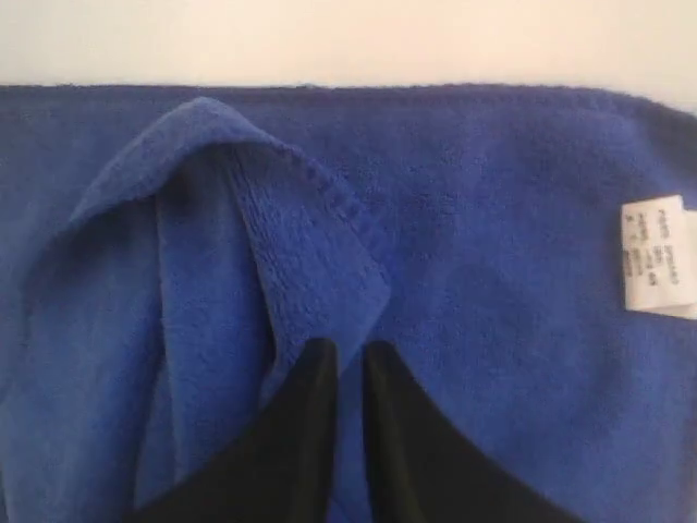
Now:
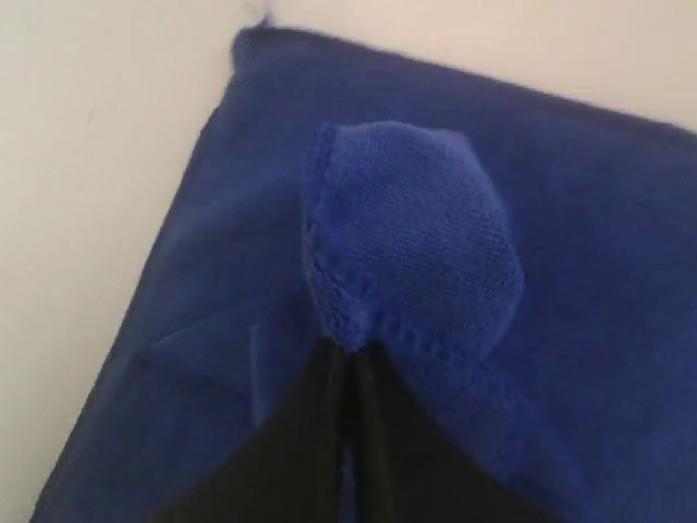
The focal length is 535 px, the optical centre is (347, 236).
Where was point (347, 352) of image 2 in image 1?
on the gripper
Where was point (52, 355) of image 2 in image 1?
out of view
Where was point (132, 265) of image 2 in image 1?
out of view
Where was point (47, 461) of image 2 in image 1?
out of view
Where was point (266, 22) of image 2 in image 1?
out of view
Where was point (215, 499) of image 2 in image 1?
on the gripper
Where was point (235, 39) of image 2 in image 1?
out of view
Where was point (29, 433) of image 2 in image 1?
out of view
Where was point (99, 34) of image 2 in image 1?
out of view
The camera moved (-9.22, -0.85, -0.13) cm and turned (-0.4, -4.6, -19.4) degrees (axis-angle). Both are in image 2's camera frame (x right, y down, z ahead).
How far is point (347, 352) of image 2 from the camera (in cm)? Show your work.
Match in image 1: it moves with the camera, so can't triangulate
Depth ≈ 10.8 cm
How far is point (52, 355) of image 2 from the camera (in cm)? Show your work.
Match in image 1: out of view, so can't triangulate
Depth ≈ 26.5 cm
